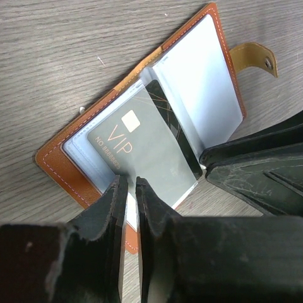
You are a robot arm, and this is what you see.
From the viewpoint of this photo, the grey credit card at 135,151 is 15.1 cm away.
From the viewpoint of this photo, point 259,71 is 23.6 cm away.
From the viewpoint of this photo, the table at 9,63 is 10.7 cm away.
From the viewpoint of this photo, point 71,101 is 12.9 cm away.
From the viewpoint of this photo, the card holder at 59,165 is 12.9 cm away.
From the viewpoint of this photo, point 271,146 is 18.0 cm away.
